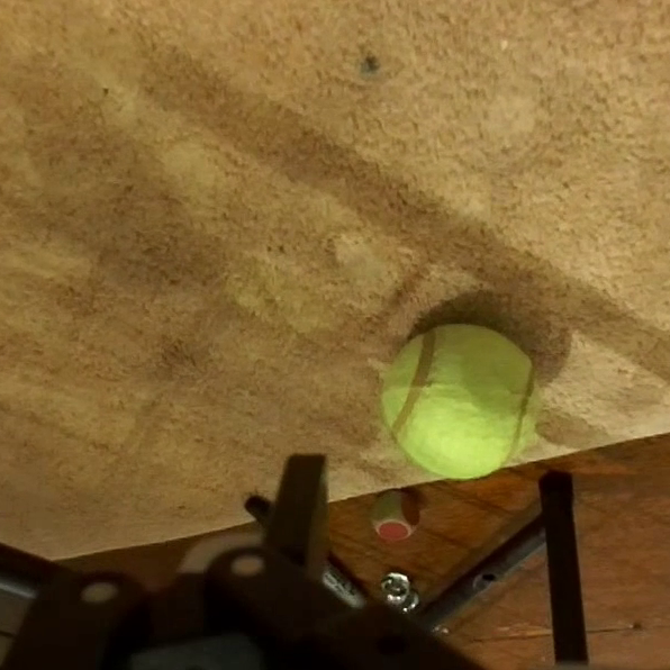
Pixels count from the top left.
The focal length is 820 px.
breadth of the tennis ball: 2 inches
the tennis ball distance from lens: 12 inches
